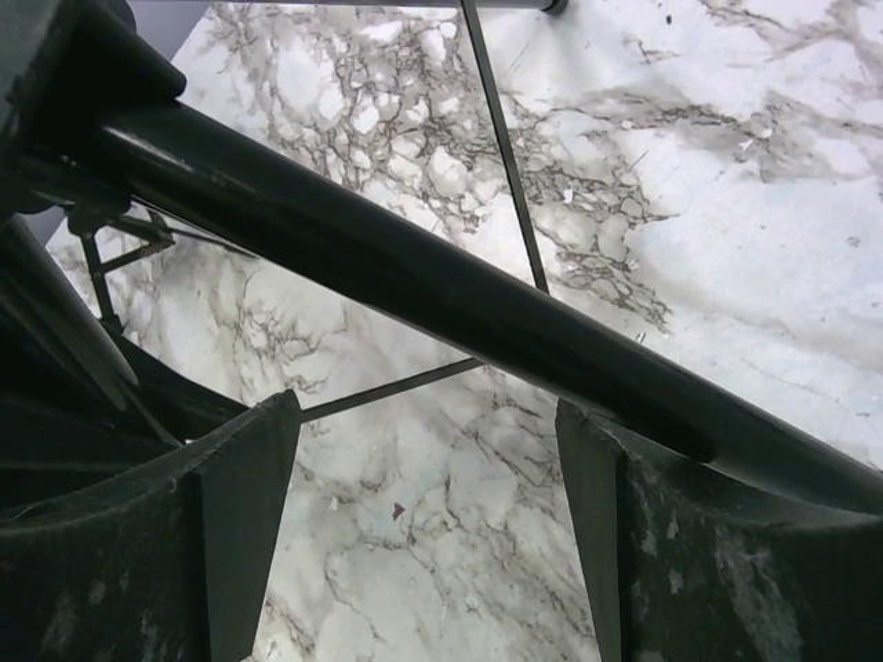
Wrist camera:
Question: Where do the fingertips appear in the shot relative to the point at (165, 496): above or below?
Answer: Above.

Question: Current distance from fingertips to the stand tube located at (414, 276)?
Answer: 5.6cm.

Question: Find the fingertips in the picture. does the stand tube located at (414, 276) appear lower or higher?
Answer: Higher.

